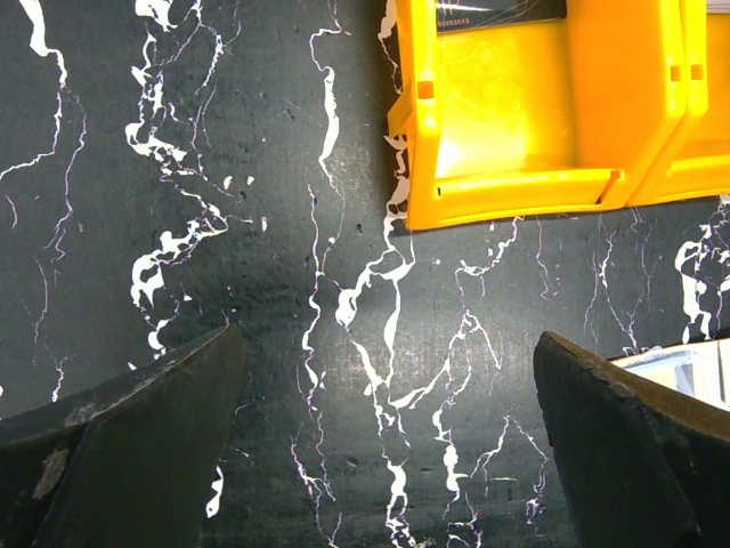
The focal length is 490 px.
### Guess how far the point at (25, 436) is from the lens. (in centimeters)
7.1 centimeters

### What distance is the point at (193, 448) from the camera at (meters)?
0.116 meters

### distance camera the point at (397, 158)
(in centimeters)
27.4 centimeters

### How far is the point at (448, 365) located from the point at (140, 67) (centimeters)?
23.0 centimeters

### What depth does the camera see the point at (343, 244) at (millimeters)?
275 millimeters

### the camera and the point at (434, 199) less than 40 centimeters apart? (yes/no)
yes

